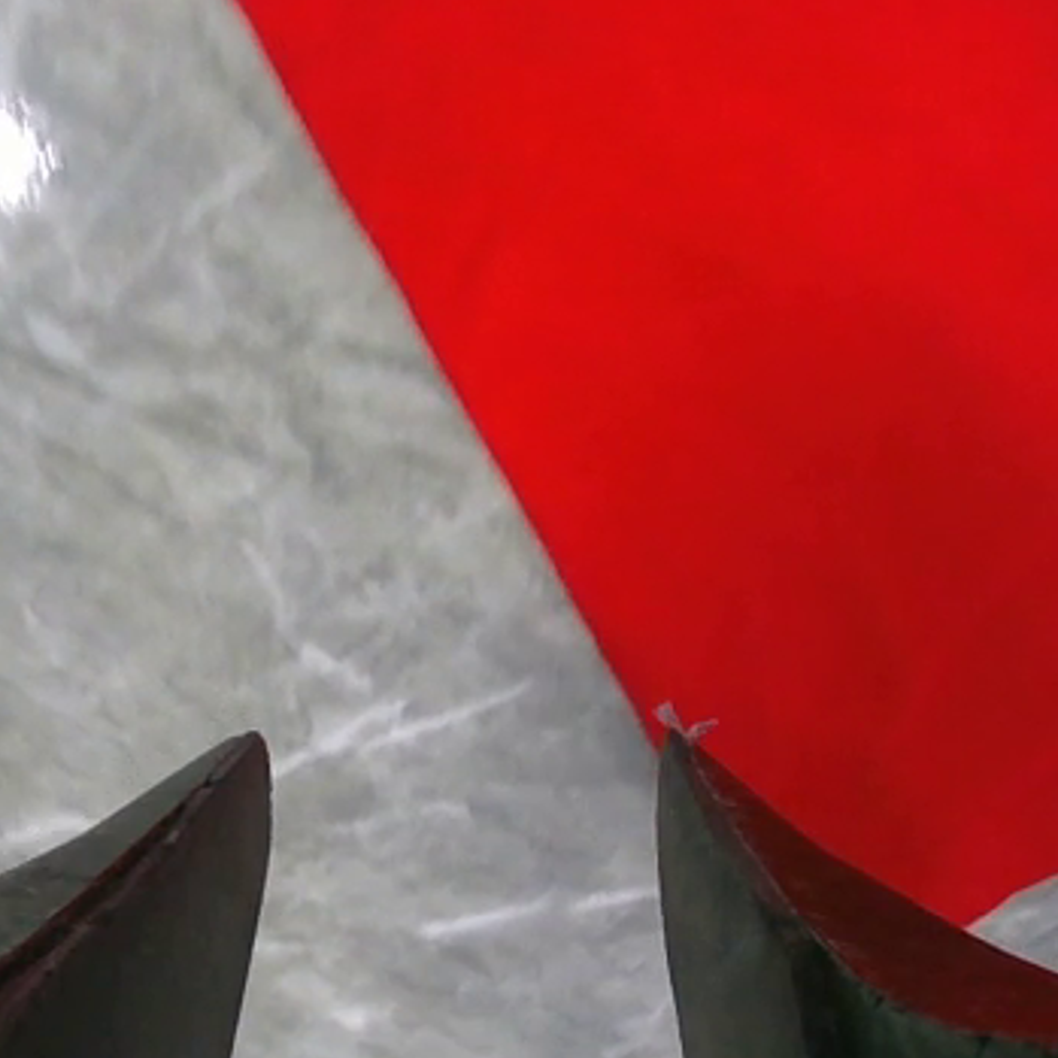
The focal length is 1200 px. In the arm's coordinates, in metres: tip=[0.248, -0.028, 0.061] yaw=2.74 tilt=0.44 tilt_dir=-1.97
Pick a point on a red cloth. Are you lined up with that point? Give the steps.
Red cloth: at (901, 295)
Where the gripper would land: (471, 592)
Gap right in the picture ≈ 0.064 m
Gap up in the picture ≈ 0.049 m
Picture right, in the arm's axes = (cos(yaw), sin(yaw)) = (cos(2.74), sin(2.74)) = (-0.920, 0.391)
Picture up, in the arm's axes = (-sin(yaw), cos(yaw)) = (-0.391, -0.920)
Move = gap right * picture right + gap up * picture up = 0.064 * (-0.920, 0.391) + 0.049 * (-0.391, -0.920) = (-0.078, -0.020) m
New position = tip + move = (0.248, -0.028) + (-0.078, -0.020) = (0.170, -0.048) m
Distance to move = sqrt((-0.078)^2 + (-0.020)^2) = 0.081 m
Lined up (within 0.02 m)? 0.081 >= 0.02, so no
